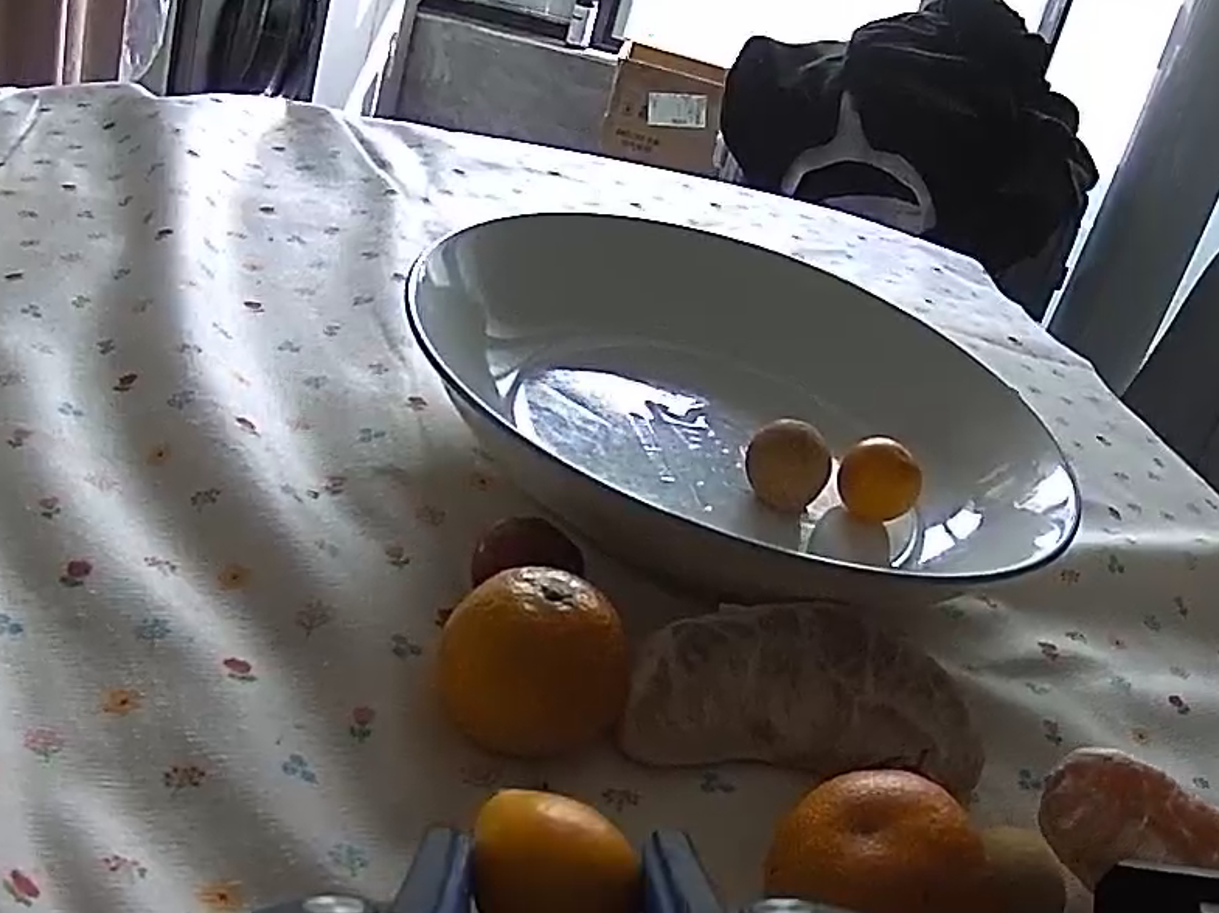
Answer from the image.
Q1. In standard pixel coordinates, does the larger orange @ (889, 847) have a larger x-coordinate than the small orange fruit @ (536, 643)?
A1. yes

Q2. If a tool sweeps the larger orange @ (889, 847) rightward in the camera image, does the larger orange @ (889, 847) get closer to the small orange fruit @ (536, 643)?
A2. no

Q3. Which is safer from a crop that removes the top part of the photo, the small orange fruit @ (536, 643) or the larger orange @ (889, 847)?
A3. the larger orange

